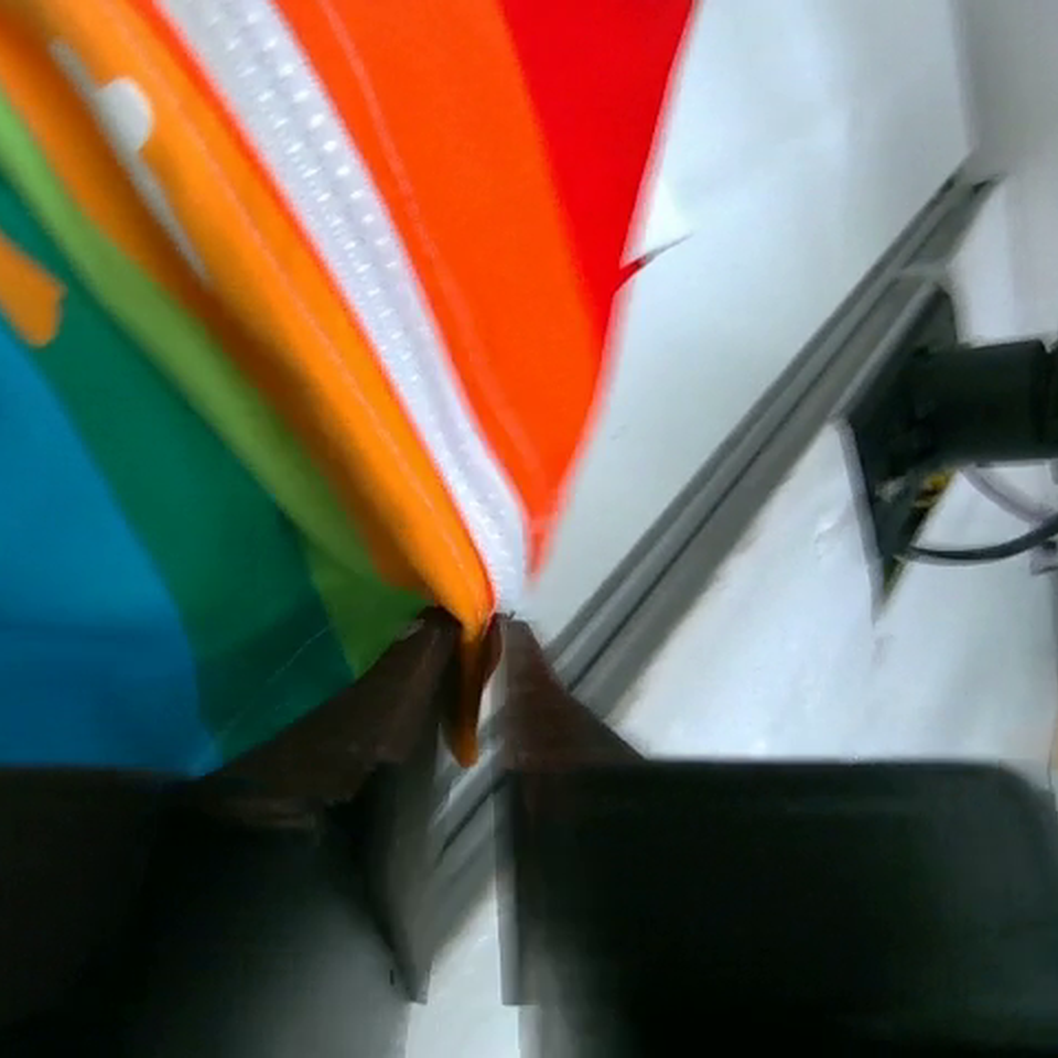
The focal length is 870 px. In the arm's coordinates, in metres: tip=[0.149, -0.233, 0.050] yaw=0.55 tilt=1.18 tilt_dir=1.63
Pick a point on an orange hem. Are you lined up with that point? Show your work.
Orange hem: pixel (461, 662)
Where the gripper would land if lowered straight down: (466, 633)
Gap right in the picture ≈ 0.000 m
Gap up in the picture ≈ -0.004 m
Picture right, in the arm's axes = (cos(yaw), sin(yaw)) = (cos(0.55), sin(0.55)) = (0.853, 0.523)
Picture up, in the arm's axes = (-sin(yaw), cos(yaw)) = (-0.523, 0.853)
Move = gap right × picture right + gap up × picture up = 0.000 × (0.853, 0.523) + (-0.004) × (-0.523, 0.853) = (0.002, -0.003) m
Target = tip + move = (0.149, -0.233) + (0.002, -0.003) = (0.151, -0.236) m
Length of the move = √(0.002² + (-0.003)²) = 0.004 m
Lined up (within 0.02 m)? 0.004 < 0.02, so yes
